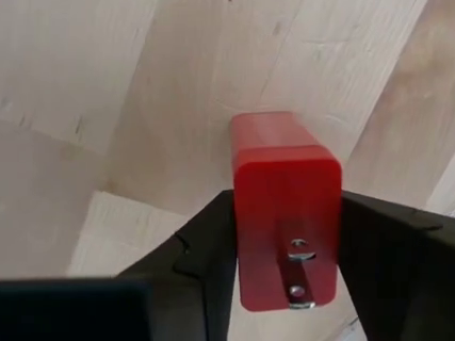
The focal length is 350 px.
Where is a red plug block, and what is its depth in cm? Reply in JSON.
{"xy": [285, 168], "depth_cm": 8.8}
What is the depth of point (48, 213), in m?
0.135
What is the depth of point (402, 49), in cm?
13.9
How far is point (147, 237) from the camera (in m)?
0.145
